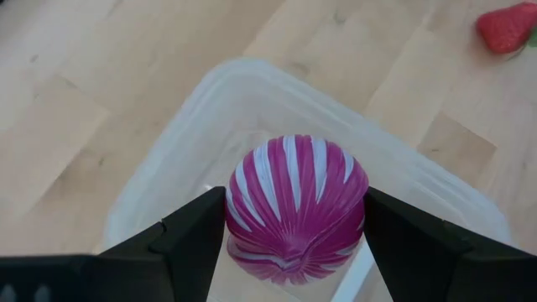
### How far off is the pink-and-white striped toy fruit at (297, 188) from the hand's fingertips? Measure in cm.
Roughly 2.2 centimeters.

